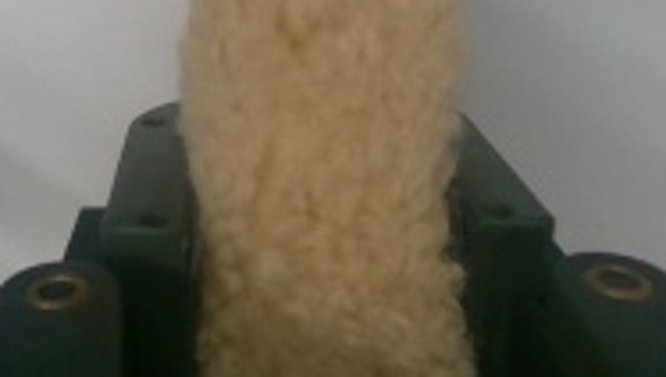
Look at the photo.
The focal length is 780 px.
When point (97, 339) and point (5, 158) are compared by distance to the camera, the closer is point (97, 339).
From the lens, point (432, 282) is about three inches away.
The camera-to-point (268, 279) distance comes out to three inches.
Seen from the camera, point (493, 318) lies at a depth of three inches.
